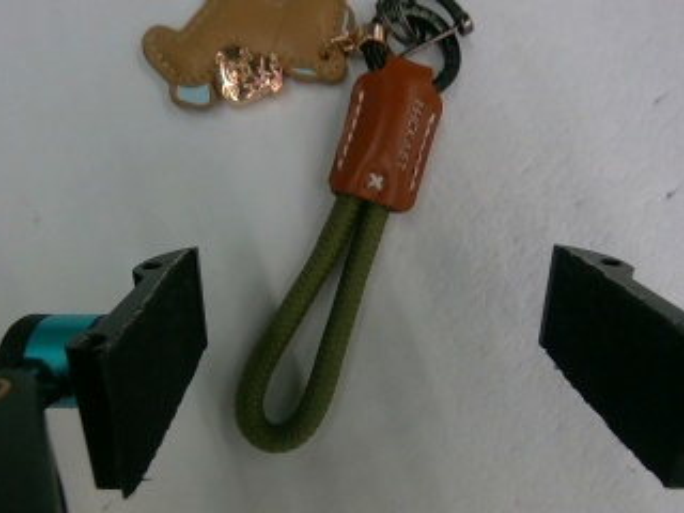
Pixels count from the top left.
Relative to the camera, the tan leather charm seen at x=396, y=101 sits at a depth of 12.0 centimeters.
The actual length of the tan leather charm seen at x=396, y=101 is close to 3.7 centimeters.
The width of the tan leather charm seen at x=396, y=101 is 2.3 centimeters.
